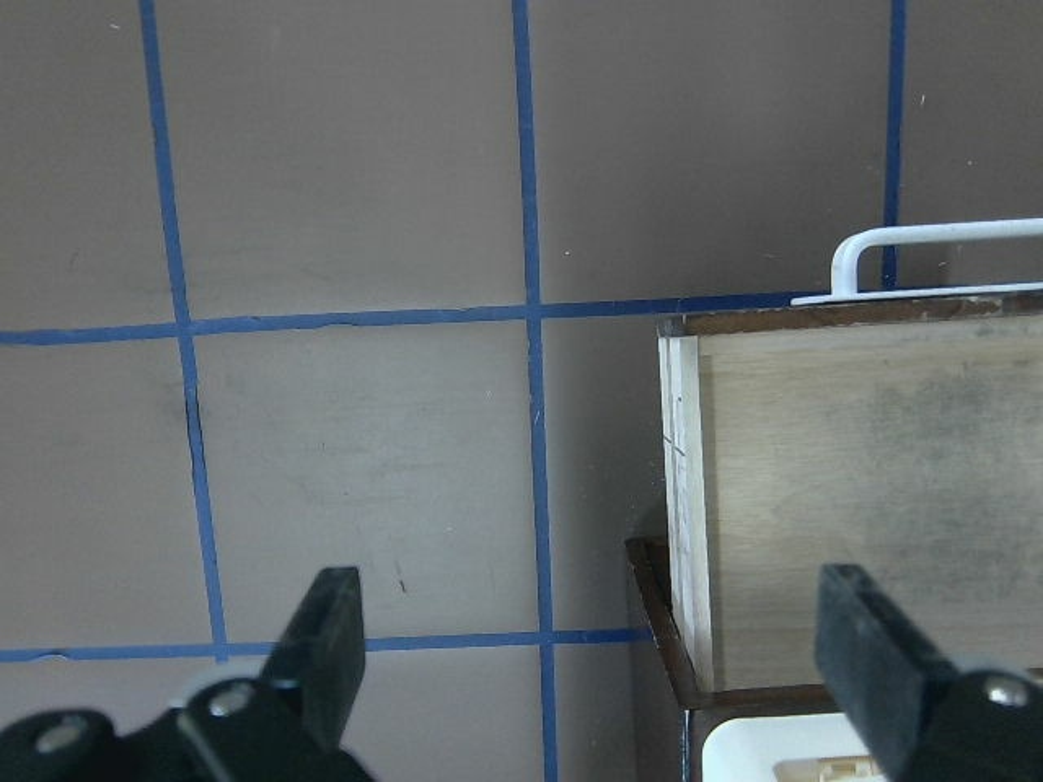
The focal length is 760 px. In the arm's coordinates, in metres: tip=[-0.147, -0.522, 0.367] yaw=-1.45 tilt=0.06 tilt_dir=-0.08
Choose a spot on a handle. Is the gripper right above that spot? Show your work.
Handle: at (994, 228)
Going straight down, the gripper lands at: (557, 365)
Gap right in the picture ≈ 0.204 m
Gap up in the picture ≈ 0.081 m
Picture right, in the arm's axes = (cos(yaw), sin(yaw)) = (cos(-1.45), sin(-1.45)) = (0.121, -0.993)
Picture up, in the arm's axes = (-sin(yaw), cos(yaw)) = (0.993, 0.121)
Move = gap right × picture right + gap up × picture up = 0.204 × (0.121, -0.993) + 0.081 × (0.993, 0.121) = (0.105, -0.193) m
Goal = tip + move = (-0.147, -0.522) + (0.105, -0.193) = (-0.042, -0.715) m
Distance to move = √(0.105² + (-0.193)²) = 0.220 m
Lined up (within 0.02 m)? 0.220 ≥ 0.02, so no
